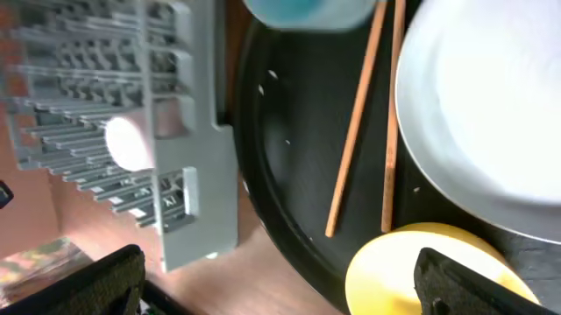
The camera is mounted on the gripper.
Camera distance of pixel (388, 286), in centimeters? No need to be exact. 24
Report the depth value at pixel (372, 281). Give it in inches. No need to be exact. 9
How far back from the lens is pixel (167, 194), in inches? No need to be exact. 11
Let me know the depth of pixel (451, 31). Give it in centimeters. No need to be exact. 18
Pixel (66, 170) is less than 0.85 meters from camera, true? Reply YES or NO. YES
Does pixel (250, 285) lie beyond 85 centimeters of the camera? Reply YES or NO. NO
